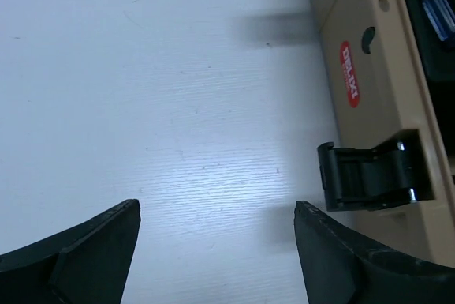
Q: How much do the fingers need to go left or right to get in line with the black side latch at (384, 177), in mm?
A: Right: 126 millimeters
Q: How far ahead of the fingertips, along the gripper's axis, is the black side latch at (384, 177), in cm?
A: Approx. 6.7 centimeters
